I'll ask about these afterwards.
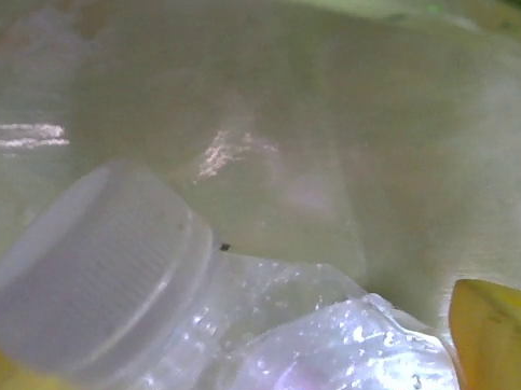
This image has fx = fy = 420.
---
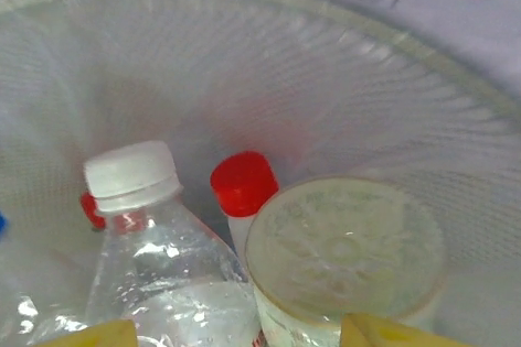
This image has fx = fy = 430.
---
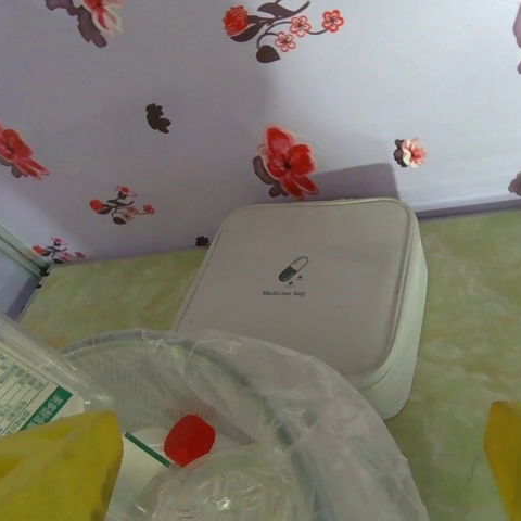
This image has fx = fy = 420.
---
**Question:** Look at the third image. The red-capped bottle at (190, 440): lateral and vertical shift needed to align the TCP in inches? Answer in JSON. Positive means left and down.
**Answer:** {"left_in": 2.7, "down_in": 5.6}

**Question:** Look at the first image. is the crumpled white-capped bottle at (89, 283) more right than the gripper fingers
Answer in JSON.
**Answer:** {"result": false}

